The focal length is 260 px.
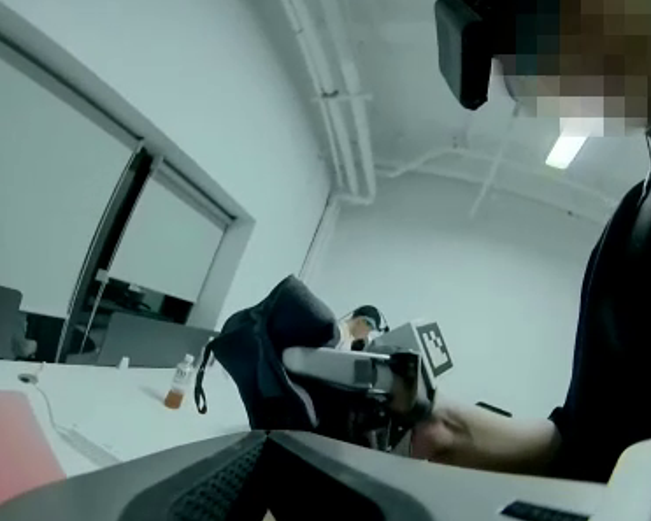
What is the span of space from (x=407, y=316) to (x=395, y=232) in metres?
0.858

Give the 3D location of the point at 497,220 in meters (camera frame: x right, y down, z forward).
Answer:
(1.784, -0.452, 2.663)

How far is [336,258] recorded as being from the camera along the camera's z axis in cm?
278.8

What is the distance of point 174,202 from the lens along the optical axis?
122.0 cm

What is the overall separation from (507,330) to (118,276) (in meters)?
3.050

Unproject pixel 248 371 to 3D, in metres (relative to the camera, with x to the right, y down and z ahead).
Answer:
(-0.058, 0.086, 0.188)

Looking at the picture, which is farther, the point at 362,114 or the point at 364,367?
the point at 362,114

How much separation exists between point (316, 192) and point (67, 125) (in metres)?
2.040

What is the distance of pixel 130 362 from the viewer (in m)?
0.852

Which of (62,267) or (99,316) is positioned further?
(99,316)

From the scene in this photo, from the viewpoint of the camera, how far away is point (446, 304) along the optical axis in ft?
8.126

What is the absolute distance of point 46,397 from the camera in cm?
40.2

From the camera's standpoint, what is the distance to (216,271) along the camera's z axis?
5.173 feet

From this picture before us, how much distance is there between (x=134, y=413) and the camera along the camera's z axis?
0.587 meters

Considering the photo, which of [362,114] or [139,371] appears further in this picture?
[362,114]

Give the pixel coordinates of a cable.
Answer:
(67, 434)

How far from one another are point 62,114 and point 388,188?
9.300 ft

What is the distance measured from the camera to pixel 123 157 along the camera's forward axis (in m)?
0.864
